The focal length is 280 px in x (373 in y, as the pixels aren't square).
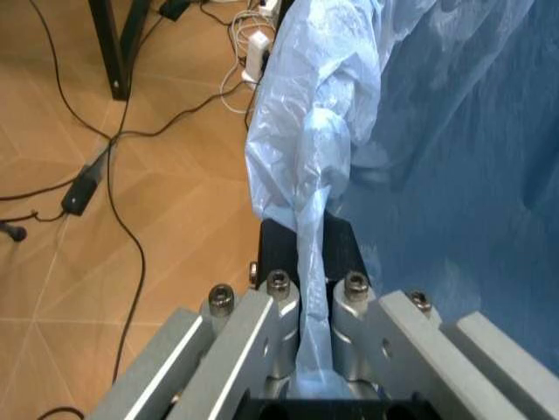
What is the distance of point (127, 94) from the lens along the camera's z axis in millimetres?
1086

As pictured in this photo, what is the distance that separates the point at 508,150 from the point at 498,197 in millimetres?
22

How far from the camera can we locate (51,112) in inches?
39.63

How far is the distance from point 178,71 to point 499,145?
50.30 inches

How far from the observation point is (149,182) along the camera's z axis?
953 millimetres

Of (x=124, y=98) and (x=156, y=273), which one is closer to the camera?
(x=156, y=273)

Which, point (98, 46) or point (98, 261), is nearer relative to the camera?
point (98, 261)

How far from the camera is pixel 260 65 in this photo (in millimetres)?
1186

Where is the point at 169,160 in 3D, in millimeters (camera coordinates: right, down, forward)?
(-389, -137, 1008)

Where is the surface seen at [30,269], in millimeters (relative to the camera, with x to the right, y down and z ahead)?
(-681, 118, 764)

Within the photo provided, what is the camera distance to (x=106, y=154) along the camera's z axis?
0.97 m

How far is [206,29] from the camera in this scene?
4.591 ft

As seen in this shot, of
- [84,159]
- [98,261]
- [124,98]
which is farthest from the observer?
[124,98]

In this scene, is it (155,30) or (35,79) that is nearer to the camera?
(35,79)

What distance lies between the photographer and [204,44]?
134.4 centimetres

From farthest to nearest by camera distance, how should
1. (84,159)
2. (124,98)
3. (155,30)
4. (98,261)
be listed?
(155,30), (124,98), (84,159), (98,261)

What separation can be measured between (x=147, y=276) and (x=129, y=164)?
33.1 cm

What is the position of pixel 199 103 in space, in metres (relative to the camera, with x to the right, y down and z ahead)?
(-0.326, -0.333, 1.163)

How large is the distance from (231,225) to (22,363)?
1.919 feet

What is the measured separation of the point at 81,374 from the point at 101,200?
39.2 centimetres

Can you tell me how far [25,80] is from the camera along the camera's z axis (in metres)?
1.05

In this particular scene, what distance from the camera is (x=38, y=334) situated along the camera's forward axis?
27.64 inches

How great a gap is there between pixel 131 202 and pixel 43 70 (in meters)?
0.61
